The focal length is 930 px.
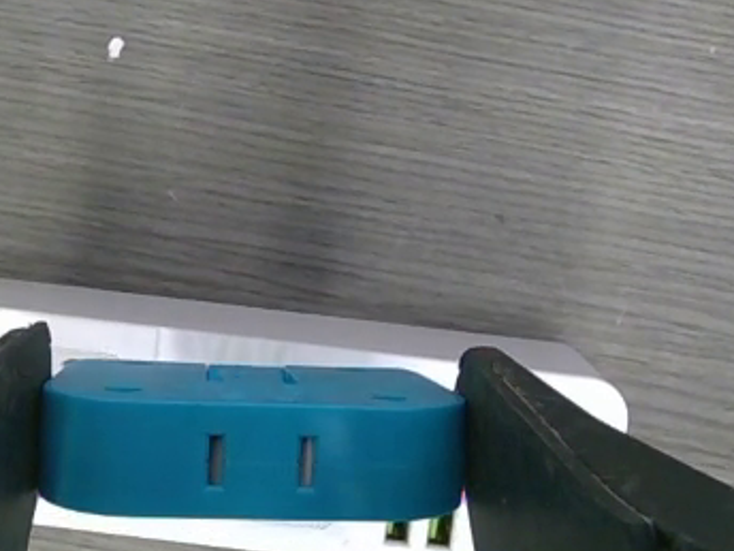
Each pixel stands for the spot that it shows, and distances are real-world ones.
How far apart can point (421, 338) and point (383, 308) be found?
0.62 inches

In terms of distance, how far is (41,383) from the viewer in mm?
133

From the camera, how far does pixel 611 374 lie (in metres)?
0.24

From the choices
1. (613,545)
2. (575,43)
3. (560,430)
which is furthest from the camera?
(575,43)

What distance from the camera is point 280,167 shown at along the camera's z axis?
0.728ft

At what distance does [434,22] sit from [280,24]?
36mm

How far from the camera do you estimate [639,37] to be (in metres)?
0.22

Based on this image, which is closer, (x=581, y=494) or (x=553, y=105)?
(x=581, y=494)

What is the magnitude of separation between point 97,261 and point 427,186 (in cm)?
8.3

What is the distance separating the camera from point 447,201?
0.23 meters

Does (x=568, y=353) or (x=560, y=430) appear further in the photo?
(x=568, y=353)

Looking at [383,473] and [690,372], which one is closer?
[383,473]

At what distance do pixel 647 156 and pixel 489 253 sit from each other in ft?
0.14

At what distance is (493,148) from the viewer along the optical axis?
0.738ft

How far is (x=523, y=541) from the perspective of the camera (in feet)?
0.37

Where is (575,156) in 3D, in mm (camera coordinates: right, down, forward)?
(49, -28, 227)

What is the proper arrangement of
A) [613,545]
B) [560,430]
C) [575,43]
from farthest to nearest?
1. [575,43]
2. [560,430]
3. [613,545]

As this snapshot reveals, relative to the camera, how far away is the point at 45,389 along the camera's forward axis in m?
0.12

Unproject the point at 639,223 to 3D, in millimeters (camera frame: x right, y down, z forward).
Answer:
(65, -13, 230)

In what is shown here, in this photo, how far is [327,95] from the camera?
0.722 feet

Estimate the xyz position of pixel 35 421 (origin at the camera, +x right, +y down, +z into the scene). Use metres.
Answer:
(-0.048, 0.021, 0.129)

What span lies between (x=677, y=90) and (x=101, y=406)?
16.4 cm

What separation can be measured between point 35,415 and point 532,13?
150mm
